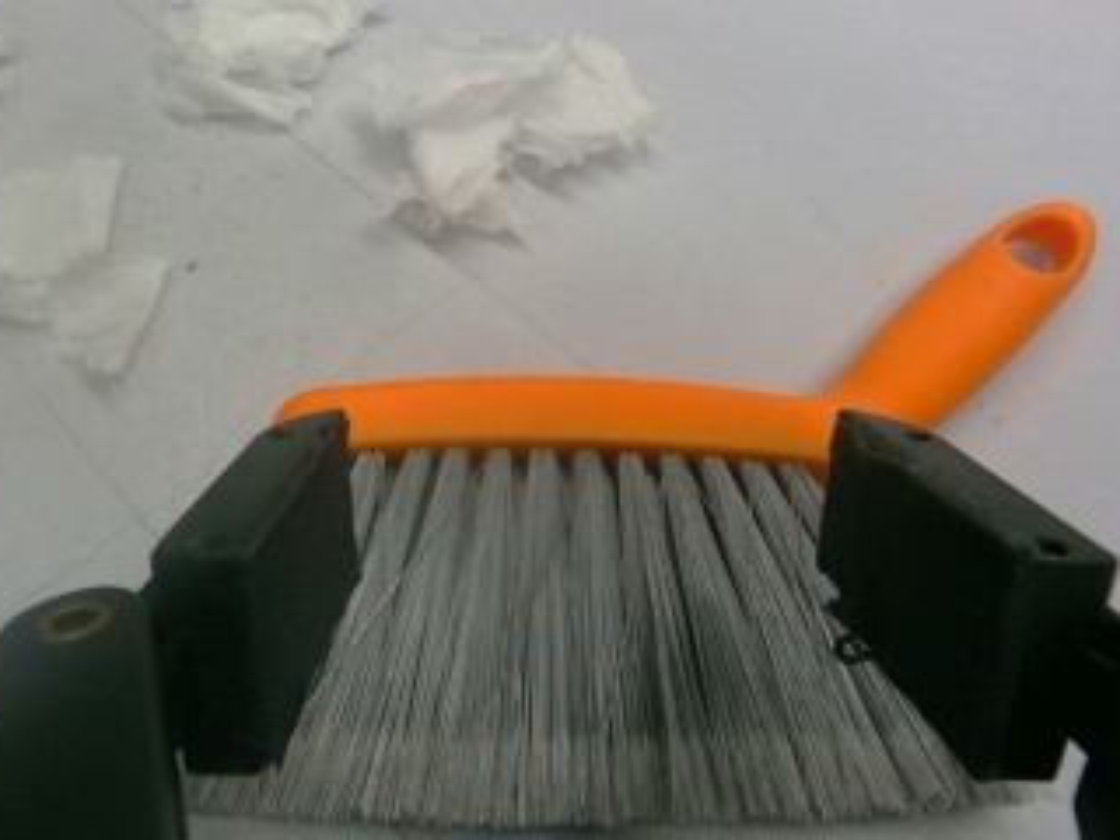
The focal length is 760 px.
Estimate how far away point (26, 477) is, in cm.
15.2
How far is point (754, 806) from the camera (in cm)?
9.5
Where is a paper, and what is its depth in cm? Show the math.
Location: (488, 99)
Opposite edges: (403, 136), (644, 125)
Size in the image = √((644 - 403)² + (136 - 125)²) = 241 px
Actual size ≈ 6.5 cm
Distance = focal length · actual size / size in the image = 760 · 6.5 / 241 = 20.5 cm
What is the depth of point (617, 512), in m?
0.128
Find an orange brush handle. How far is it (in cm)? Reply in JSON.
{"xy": [978, 309], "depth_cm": 16.9}
